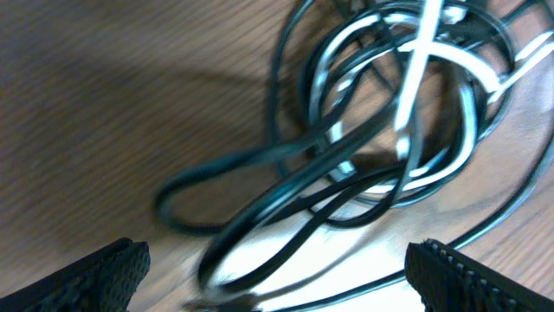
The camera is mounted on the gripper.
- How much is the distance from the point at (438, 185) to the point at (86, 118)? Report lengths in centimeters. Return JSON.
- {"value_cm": 17.1}
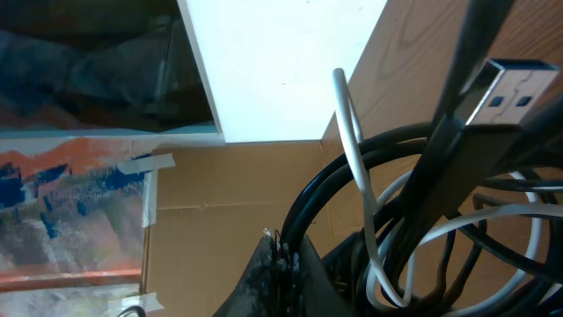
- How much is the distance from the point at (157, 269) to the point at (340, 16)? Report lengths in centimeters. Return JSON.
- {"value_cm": 86.4}
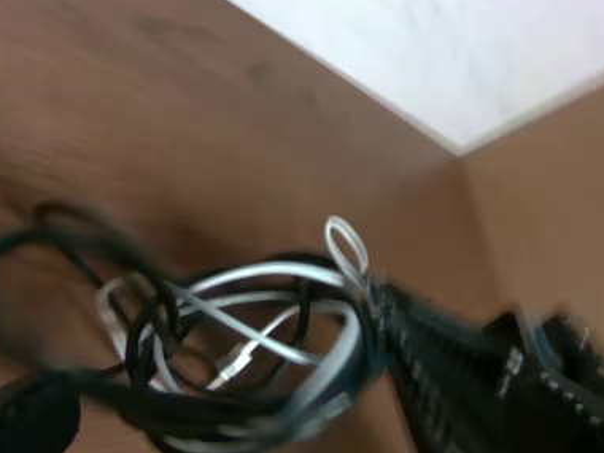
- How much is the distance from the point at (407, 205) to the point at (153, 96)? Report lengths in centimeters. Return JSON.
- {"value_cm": 40.6}
